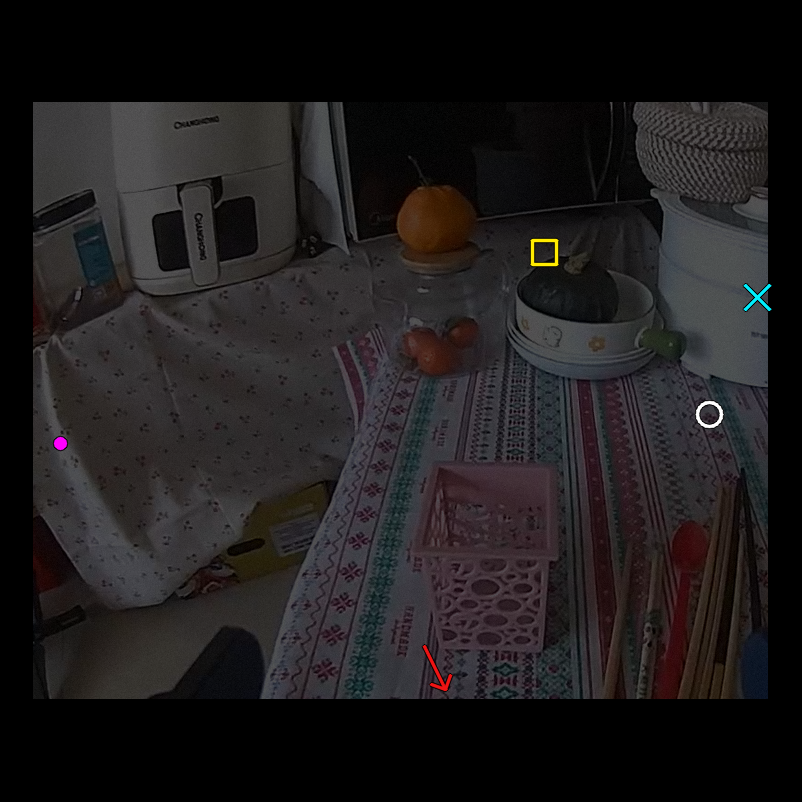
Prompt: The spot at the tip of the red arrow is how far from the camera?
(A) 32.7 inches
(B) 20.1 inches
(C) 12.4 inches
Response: (C)

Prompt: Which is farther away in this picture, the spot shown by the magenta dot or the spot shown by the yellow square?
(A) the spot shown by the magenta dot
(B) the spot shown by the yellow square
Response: (B)

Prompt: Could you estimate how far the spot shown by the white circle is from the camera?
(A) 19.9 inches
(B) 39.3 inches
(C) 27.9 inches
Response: (A)

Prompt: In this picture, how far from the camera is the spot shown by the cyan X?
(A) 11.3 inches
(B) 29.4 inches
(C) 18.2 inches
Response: (C)

